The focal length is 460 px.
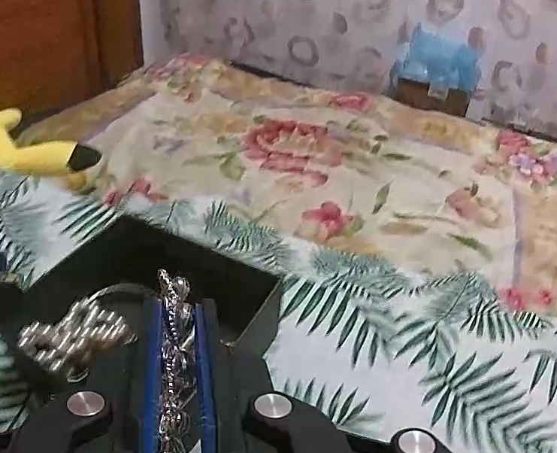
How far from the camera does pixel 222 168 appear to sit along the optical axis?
103.5 cm

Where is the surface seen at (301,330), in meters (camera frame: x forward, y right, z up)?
(0.319, 0.017, -0.072)

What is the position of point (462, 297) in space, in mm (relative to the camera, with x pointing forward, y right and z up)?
(564, 242, -92)

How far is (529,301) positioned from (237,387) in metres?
0.817

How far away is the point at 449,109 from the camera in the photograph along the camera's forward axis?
171.3 cm

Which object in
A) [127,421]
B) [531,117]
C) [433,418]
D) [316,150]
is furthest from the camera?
[531,117]

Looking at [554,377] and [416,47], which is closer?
[554,377]

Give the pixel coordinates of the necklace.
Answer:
(177,355)

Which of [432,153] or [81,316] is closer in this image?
[81,316]

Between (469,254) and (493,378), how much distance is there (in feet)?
1.965

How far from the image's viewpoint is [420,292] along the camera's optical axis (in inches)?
24.75

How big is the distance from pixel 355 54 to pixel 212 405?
2082 mm

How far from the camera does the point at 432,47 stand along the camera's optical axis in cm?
179.5

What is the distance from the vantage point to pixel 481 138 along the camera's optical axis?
1.229 m

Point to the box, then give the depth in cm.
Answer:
(260, 321), 26.1 cm

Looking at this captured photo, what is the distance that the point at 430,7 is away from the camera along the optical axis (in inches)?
68.50

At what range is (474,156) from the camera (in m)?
1.155

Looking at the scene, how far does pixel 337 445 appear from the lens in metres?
0.075

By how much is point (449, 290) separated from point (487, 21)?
61.53 inches
